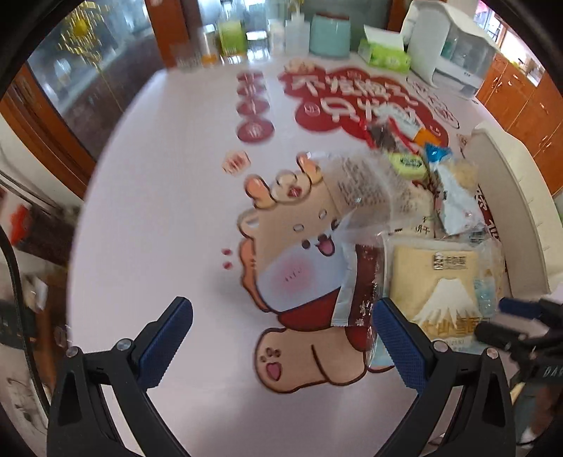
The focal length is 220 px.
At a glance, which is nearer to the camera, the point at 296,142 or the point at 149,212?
the point at 149,212

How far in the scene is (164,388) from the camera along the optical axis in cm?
16.5

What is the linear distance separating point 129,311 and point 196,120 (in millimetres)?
305

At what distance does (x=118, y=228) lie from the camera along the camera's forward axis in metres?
0.234

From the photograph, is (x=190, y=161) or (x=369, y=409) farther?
(x=190, y=161)

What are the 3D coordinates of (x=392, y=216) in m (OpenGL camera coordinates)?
(0.110, 0.022, -0.192)

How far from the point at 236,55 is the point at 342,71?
10.49 inches

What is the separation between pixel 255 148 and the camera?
27.3cm

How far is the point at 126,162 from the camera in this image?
0.278 metres

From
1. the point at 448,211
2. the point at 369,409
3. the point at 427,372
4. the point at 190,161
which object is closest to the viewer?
the point at 427,372

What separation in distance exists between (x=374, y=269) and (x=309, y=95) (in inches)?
12.50

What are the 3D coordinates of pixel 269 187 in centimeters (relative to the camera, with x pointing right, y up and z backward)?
(-1.3, 6.0, -24.9)

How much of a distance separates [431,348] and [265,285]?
0.165 m

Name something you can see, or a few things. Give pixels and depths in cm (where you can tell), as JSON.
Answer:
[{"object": "white basket", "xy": [510, 210]}, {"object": "pink cartoon-print table", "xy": [169, 218], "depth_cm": 23.7}, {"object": "green tissue box", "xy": [387, 56]}, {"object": "white appliance", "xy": [450, 46]}, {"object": "snowy mountain", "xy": [442, 283], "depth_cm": 15.6}, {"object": "teal canister", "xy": [330, 35]}]

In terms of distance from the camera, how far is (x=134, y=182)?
261 mm

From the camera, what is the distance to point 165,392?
0.538 ft

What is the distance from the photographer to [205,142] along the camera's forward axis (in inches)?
11.10

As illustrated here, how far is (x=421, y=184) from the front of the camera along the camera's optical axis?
25.3 cm
